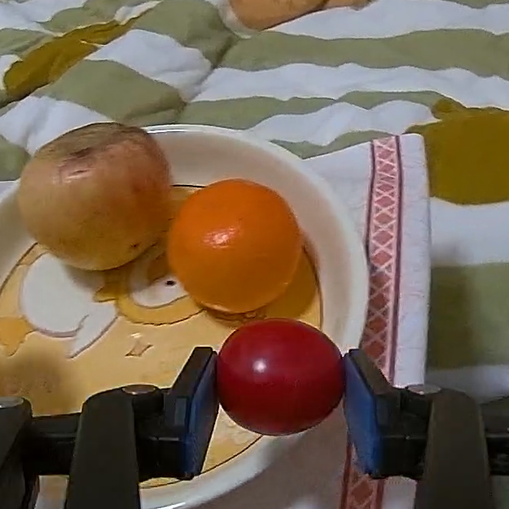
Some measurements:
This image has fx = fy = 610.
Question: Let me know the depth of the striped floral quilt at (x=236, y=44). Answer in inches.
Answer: 30.0 inches

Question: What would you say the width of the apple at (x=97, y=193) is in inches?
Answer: 2.8 inches

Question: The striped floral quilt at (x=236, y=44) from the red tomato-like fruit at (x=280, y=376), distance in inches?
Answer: 27.0 inches

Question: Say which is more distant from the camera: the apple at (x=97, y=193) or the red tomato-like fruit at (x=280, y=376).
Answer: The apple

